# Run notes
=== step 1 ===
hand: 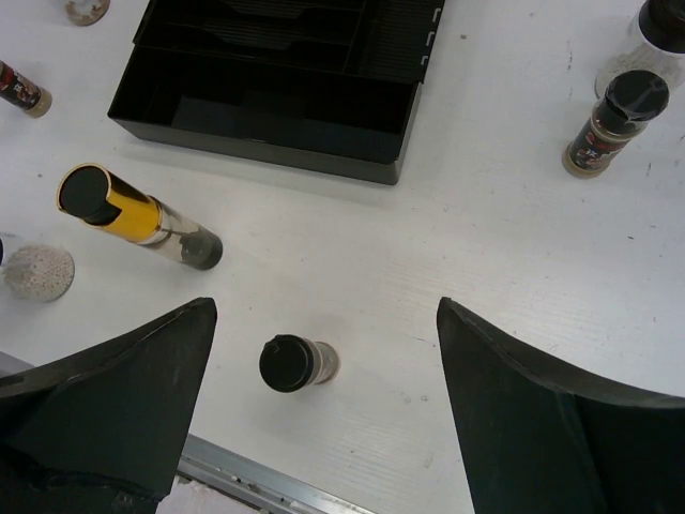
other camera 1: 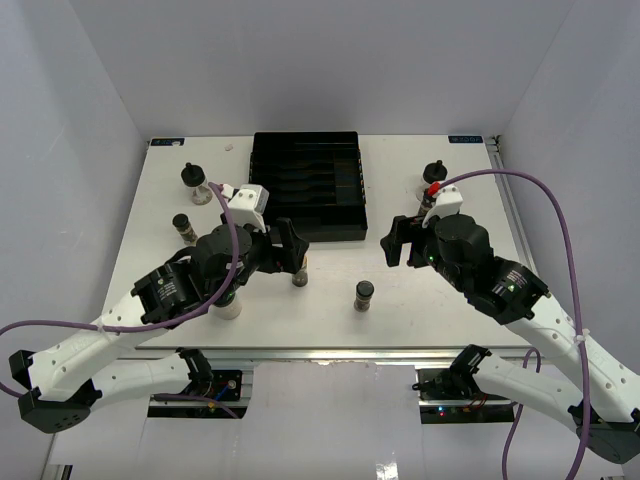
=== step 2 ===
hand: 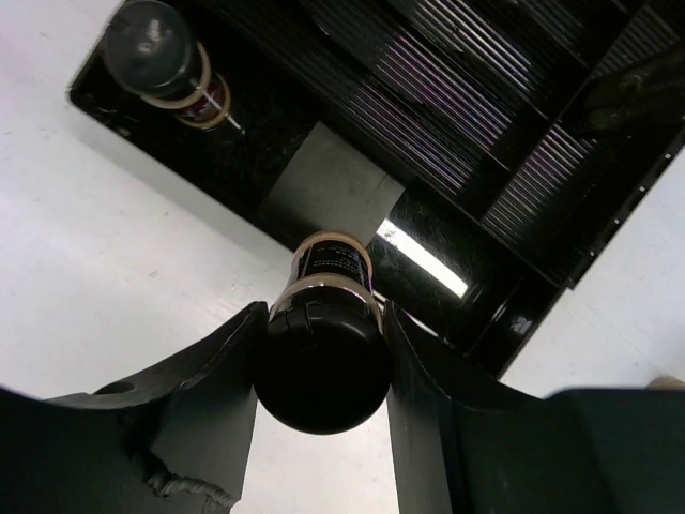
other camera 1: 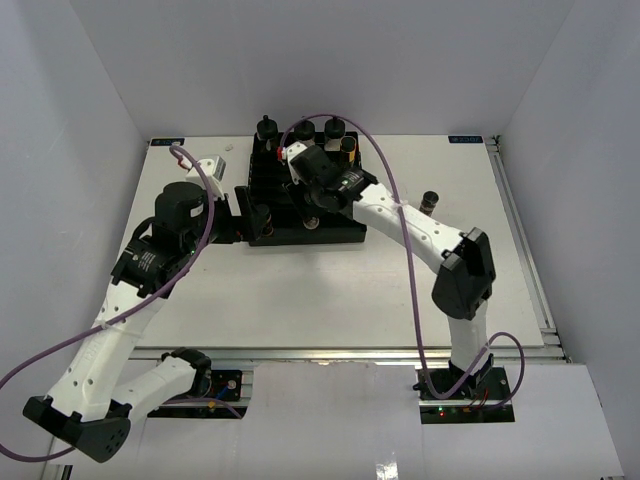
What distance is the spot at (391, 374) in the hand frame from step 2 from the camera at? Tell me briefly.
It's about 83 mm away.
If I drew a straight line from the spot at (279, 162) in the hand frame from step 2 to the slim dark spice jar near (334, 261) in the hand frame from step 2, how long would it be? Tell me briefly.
Straight line: 149 mm.
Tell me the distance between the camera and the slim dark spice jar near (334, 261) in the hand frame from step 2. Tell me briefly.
Looks like 173 mm.
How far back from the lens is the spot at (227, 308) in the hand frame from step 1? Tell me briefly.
431 mm or so.
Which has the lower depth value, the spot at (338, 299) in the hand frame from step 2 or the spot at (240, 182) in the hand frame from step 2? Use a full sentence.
That would be the spot at (338, 299) in the hand frame from step 2.
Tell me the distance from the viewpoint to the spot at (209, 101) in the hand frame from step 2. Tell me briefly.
It's about 239 mm away.
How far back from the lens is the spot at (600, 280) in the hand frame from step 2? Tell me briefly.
Roughly 337 mm from the viewpoint.
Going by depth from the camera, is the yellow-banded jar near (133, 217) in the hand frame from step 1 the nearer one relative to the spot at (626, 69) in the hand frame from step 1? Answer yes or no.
Yes.
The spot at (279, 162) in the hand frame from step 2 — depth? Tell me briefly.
Maybe 297 mm.
